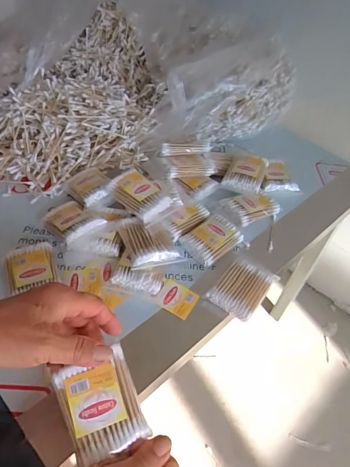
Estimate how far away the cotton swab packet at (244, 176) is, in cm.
56.3
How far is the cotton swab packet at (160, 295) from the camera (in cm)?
42.4
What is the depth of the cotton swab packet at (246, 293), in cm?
44.0
